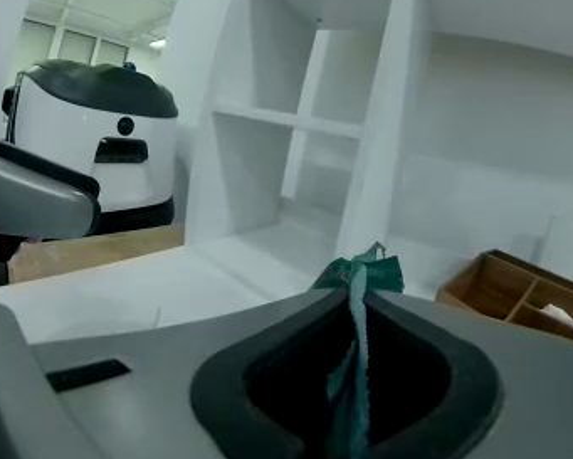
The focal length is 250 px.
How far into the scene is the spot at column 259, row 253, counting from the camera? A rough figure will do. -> Roughly 48cm
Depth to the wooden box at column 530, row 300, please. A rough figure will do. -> Roughly 26cm
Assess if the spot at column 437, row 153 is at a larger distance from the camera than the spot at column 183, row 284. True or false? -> True
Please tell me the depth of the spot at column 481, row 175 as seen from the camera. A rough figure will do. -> Roughly 38cm
